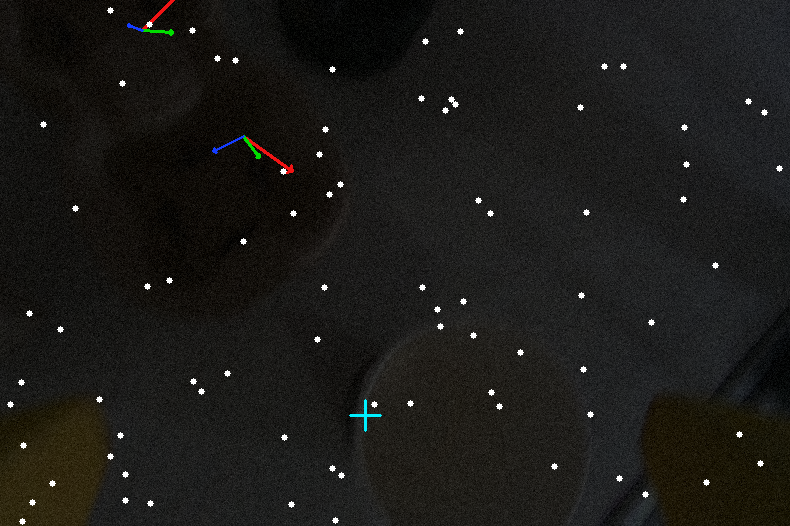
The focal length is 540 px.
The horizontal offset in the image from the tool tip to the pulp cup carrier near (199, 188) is 8.4cm to the left.
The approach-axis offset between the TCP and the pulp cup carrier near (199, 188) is 17.9cm.
